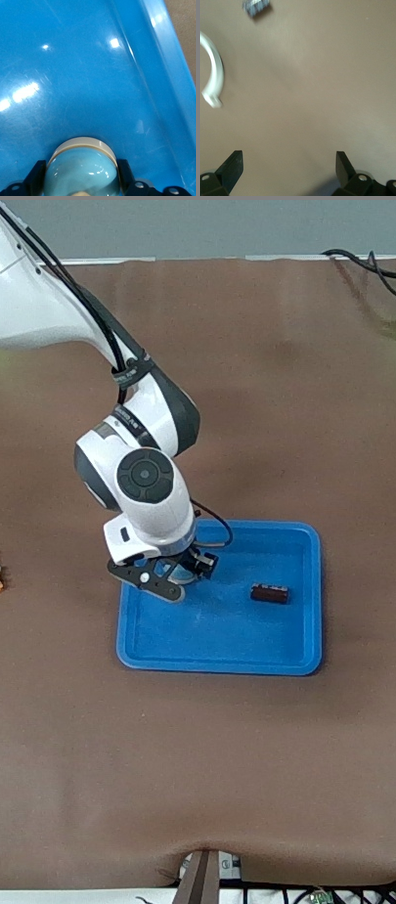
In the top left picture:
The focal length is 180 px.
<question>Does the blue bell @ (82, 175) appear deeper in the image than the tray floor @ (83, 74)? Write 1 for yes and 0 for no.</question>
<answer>0</answer>
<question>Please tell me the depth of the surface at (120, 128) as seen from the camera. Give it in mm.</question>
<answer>151 millimetres</answer>
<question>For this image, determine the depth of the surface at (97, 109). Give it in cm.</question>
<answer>15.0 centimetres</answer>
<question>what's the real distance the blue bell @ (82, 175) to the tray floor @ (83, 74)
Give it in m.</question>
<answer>0.077 metres</answer>
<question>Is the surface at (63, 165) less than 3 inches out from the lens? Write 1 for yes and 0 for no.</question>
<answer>0</answer>
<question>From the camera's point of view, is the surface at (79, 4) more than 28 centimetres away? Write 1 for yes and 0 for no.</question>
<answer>0</answer>
